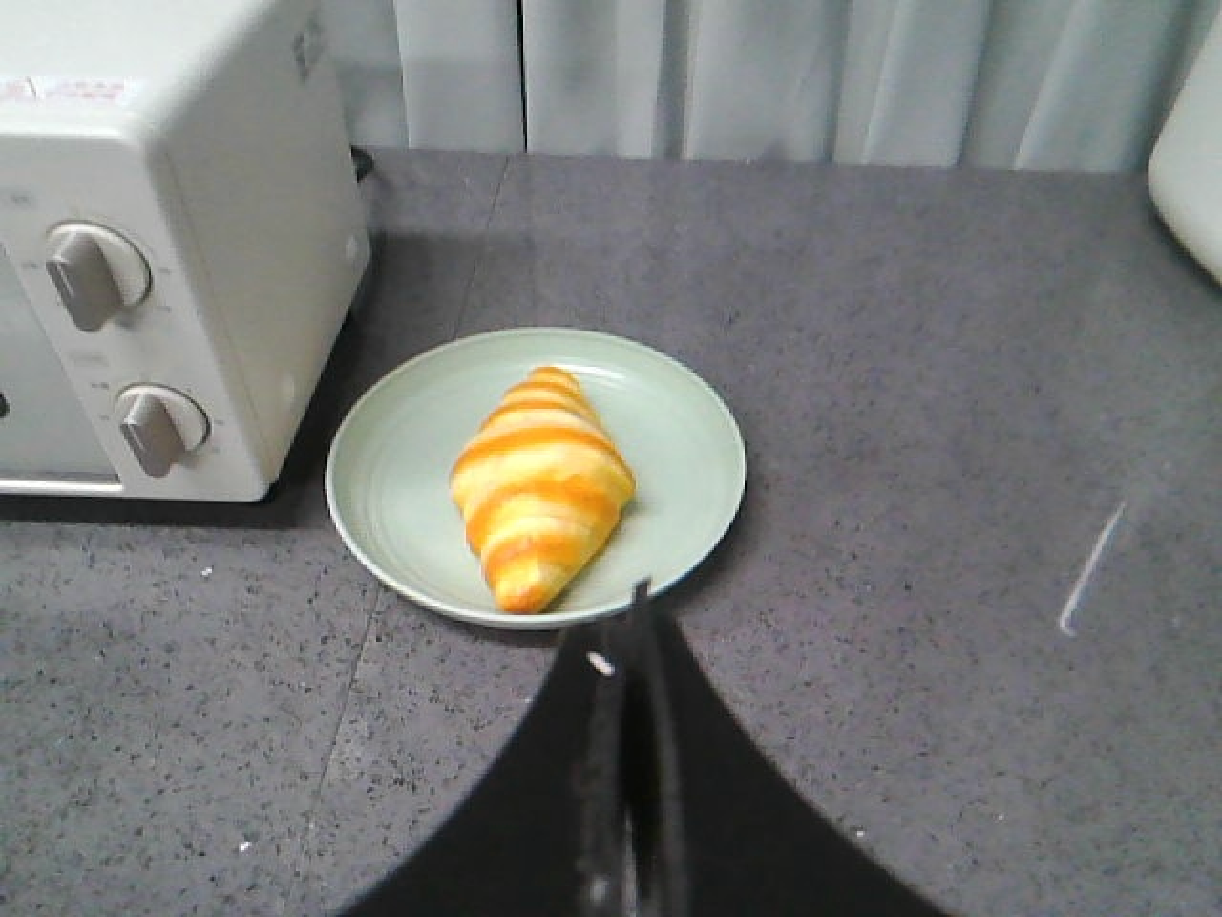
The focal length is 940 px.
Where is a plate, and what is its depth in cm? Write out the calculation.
Pixel: (401, 438)
Endpoints: (325, 478), (743, 478)
Size in the image = 743 - 325 = 418 px
Physical size ≈ 19.2 cm
Depth = focal length · physical size / size in the image = 940 · 19.2 / 418 = 43.2 cm
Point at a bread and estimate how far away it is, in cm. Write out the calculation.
Pixel: (541, 482)
Endpoints: (474, 551), (600, 424)
Size in the image = √((600 - 474)² + (551 - 424)²) = 179 px
Physical size ≈ 8.1 cm
Depth = focal length · physical size / size in the image = 940 · 8.1 / 179 = 42.5 cm
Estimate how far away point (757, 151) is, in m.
0.724
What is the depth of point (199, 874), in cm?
33.1
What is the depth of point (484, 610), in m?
0.398
